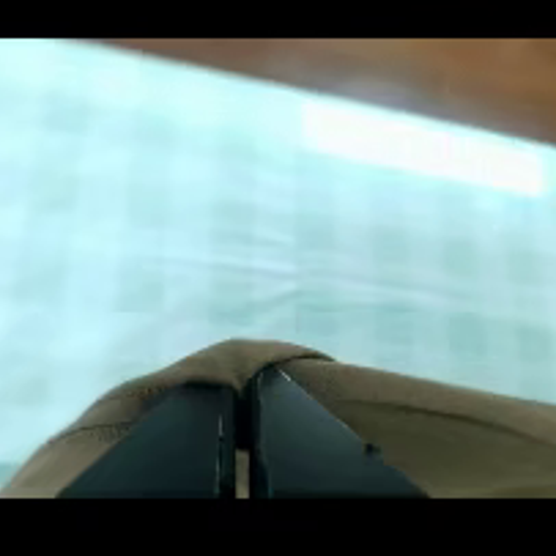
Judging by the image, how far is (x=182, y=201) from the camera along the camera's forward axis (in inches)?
22.59

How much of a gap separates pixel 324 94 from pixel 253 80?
7.6 centimetres

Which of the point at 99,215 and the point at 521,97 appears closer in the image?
the point at 99,215

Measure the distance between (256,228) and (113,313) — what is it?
0.150 m

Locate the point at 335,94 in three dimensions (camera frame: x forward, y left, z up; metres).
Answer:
(0.675, -0.059, 0.188)

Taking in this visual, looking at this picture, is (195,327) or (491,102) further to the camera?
(491,102)

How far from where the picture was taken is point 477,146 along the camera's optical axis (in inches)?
28.39

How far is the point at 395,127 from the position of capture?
2.260 feet

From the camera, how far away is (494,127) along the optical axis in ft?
2.421

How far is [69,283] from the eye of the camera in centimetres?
51.6

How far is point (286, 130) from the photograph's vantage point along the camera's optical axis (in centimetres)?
63.9

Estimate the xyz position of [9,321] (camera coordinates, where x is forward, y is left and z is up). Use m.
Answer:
(0.490, 0.203, -0.033)

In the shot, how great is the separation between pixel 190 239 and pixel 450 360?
10.47 inches

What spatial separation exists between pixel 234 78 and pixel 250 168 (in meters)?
0.098

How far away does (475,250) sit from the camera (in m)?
0.674

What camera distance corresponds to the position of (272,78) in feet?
2.147

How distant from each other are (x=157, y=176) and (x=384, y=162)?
0.771 feet

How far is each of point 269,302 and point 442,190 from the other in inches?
9.27

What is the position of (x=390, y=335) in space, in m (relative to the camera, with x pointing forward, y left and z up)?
(0.605, -0.102, -0.053)

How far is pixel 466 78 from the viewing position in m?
0.738
